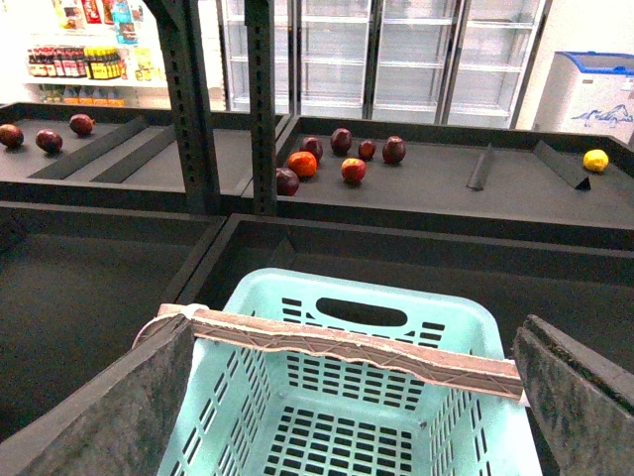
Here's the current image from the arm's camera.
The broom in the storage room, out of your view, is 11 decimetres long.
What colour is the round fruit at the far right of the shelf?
Yellow.
What's the depth of the surface at (629, 174) in this frame? (Unit: millimeters) A rough figure will do.
Roughly 1320 mm
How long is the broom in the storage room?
The broom in the storage room is 11 decimetres long.
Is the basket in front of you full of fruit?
No, the basket is empty.
In this picture, how far from the camera is the basket at (259, 292)? (Unit: millimeters) A rough figure will do.
Roughly 455 mm
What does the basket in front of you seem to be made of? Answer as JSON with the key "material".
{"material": "plastic"}
